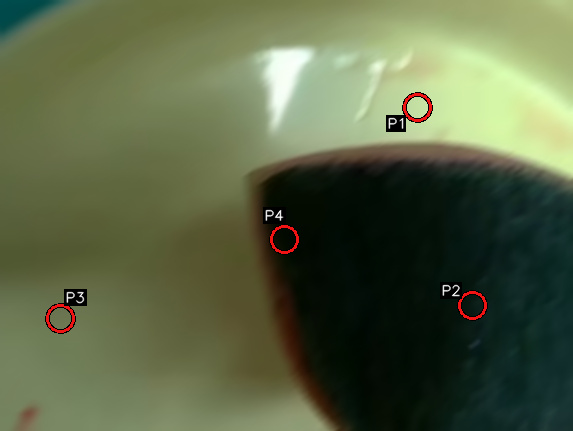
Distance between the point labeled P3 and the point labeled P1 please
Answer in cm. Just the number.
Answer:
7.8
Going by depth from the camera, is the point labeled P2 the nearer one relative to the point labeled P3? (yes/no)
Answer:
yes
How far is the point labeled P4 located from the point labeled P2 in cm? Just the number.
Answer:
2.0
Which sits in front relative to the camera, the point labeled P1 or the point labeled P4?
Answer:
point labeled P4
